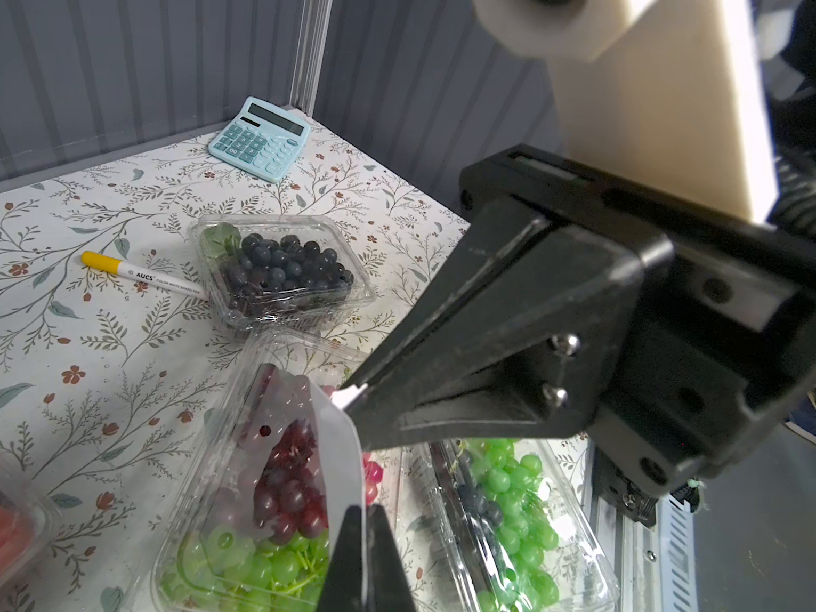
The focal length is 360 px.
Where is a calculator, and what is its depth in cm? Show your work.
Pixel: (261, 141)
Edges: (229, 123), (297, 156)
Span in the image = sqrt((297 - 229)^2 + (156 - 123)^2) = 76 px
Real span: about 12.1 cm
Distance from the camera = focal length * real span / span in the image = 360 * 12.1 / 76 = 57.3 cm
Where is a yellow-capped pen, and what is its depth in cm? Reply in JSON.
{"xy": [97, 260], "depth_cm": 37.3}
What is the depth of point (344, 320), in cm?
44.6
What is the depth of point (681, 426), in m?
0.09
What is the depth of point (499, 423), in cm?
10.9
